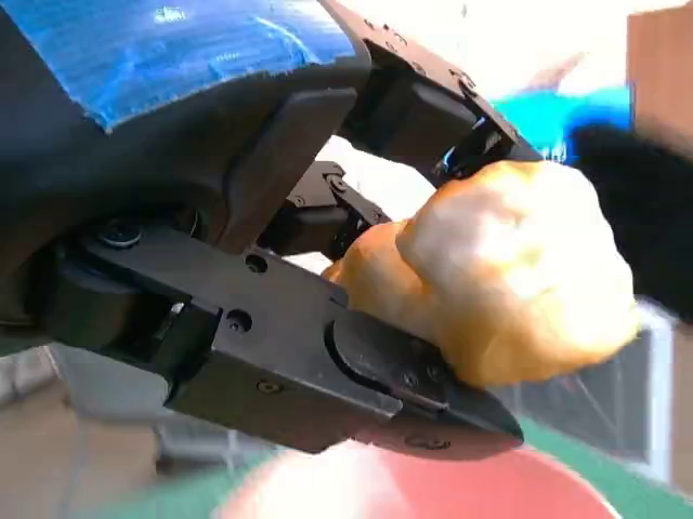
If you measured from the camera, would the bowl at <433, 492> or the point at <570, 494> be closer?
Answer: Should be the point at <570, 494>.
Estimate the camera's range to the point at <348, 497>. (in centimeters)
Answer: 29.4 centimeters or so.
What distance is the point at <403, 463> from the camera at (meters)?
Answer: Maybe 0.306 meters.
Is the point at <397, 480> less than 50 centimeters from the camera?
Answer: Yes.
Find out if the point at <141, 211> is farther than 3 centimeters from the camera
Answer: Yes.
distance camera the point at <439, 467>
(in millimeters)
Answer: About 297 millimeters from the camera.
